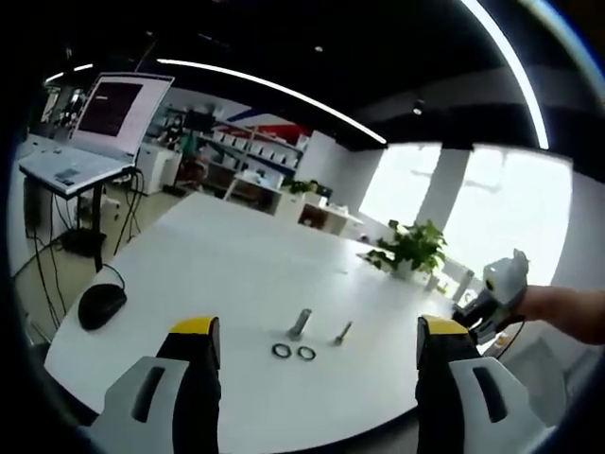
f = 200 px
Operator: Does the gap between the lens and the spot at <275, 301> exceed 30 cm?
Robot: yes
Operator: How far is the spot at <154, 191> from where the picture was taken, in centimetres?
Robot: 269
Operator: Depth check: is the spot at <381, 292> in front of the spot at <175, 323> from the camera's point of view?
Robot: no
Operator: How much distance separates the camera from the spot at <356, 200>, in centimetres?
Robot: 510
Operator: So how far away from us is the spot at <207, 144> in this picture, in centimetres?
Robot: 451
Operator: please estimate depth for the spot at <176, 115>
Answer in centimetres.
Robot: 397
